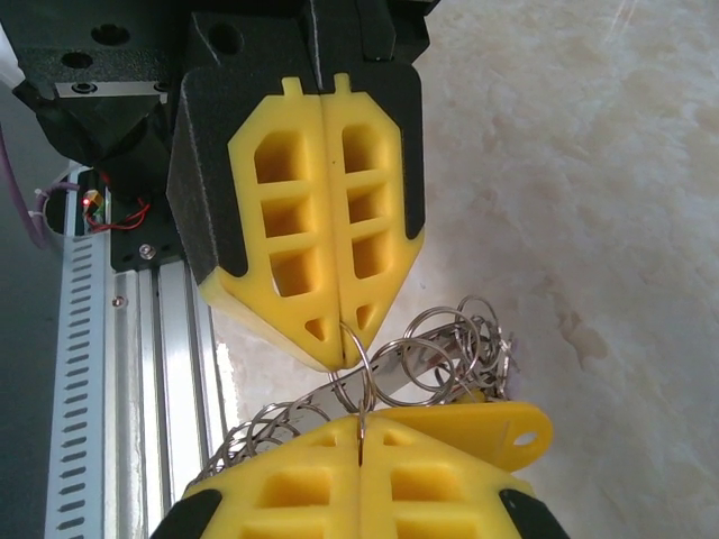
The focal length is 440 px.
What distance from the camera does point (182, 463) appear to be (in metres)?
0.314

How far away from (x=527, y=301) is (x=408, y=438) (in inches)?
11.75

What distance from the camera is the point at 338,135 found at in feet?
0.300

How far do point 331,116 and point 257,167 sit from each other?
1.9 cm

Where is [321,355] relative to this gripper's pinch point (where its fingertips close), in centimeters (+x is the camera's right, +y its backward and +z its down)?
(-0.9, -0.8, -1.7)

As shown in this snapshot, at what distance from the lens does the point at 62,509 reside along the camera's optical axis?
0.304 meters

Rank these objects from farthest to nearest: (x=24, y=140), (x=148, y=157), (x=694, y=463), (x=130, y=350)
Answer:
(x=24, y=140), (x=148, y=157), (x=130, y=350), (x=694, y=463)

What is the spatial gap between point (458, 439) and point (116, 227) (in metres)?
0.399

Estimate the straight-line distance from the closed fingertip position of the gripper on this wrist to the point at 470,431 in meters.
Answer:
0.024

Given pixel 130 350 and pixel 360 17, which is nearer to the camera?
pixel 360 17

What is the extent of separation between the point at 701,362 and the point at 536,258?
0.137 meters

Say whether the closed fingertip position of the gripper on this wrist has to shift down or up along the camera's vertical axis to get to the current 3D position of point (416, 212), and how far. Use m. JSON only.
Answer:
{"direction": "up", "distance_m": 0.050}

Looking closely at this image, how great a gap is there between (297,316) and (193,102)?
46 mm

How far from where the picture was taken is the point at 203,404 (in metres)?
0.332

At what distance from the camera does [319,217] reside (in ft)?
0.305

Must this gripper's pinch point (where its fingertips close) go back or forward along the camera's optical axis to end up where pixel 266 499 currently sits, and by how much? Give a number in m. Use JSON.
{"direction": "back", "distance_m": 0.027}

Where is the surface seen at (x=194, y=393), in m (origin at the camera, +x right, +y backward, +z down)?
(-0.126, -0.337, 0.091)

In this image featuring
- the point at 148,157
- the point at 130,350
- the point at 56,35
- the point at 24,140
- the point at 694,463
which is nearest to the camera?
the point at 56,35

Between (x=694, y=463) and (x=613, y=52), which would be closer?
(x=694, y=463)

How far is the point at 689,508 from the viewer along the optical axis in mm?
279

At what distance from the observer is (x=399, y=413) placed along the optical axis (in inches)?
3.67

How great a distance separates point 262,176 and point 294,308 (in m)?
0.029

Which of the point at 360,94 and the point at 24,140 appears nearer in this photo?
the point at 360,94

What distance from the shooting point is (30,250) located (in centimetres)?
40.6

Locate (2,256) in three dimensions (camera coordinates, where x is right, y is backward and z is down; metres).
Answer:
(-0.330, -0.404, -0.016)

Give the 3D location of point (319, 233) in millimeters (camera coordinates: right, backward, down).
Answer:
(-8, -94, -9)

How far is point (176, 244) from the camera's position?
39.1 cm
